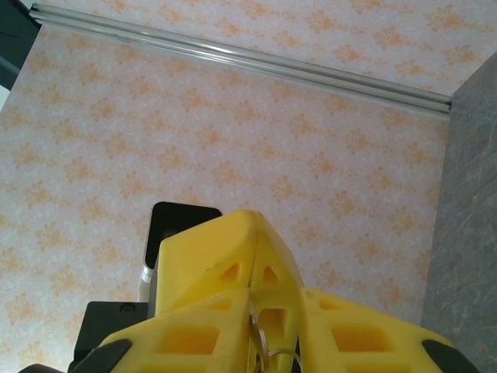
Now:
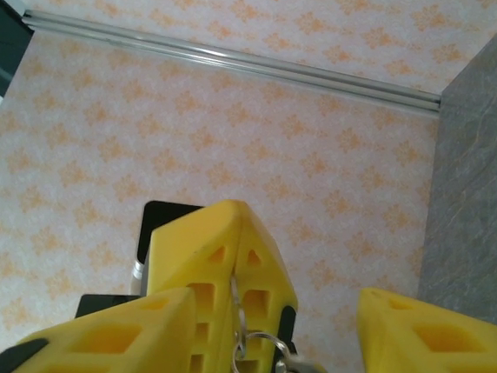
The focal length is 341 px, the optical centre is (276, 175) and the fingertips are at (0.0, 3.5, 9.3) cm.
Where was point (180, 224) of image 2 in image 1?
[191, 236]
